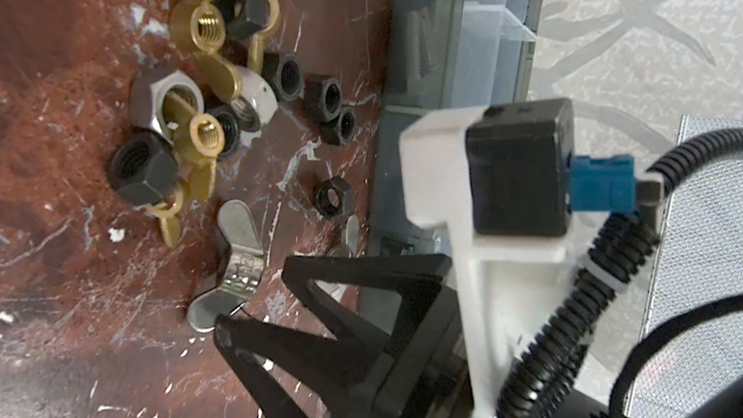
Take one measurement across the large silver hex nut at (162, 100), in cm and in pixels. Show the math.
True span: about 2.5 cm
Edges: (135, 126), (188, 77)
Span in the image = sqrt((188 - 135)^2 + (126 - 77)^2) = 72 px
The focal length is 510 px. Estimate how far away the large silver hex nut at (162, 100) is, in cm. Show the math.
Depth = focal length * true span / span in the image = 510 * 2.5 / 72 = 17.7 cm
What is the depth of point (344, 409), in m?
0.16
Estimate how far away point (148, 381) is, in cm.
21.1
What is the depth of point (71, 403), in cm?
18.2
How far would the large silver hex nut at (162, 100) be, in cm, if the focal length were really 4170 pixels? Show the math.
Depth = focal length * true span / span in the image = 4170 * 2.5 / 72 = 144.8 cm
